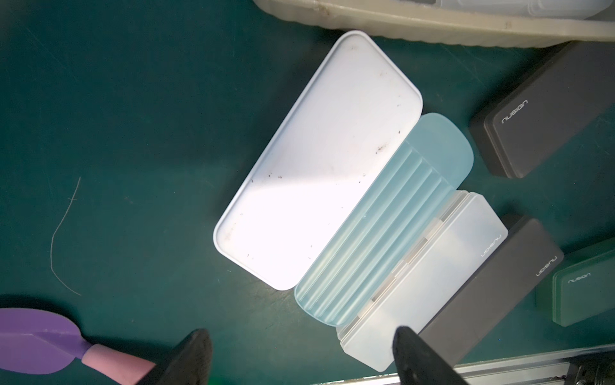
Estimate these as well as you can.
how far away is the point at 136,262 from the camera in this shot 20.4 centimeters
What's the distance to the white case at 316,159 from the camera position? 17.6 centimeters
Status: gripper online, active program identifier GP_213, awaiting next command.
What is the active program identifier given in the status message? GP_213
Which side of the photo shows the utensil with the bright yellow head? The utensil at the lower left has a purple head, not a yellow one.
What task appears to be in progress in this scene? Handling or sorting tabletop items
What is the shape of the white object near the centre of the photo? Rectangular with rounded corners
Does the point at 260,50 lie farther from the camera than the point at 457,240? no
The point at 127,267 — depth? 20.4 centimeters
